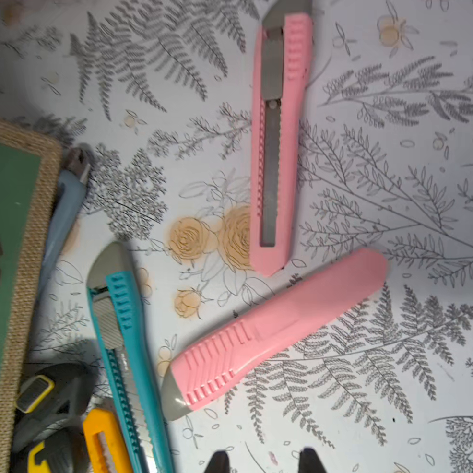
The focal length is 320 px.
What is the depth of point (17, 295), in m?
0.219
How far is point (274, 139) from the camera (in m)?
0.189
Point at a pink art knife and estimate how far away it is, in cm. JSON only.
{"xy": [285, 31], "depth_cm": 17.8}
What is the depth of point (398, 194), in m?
0.188
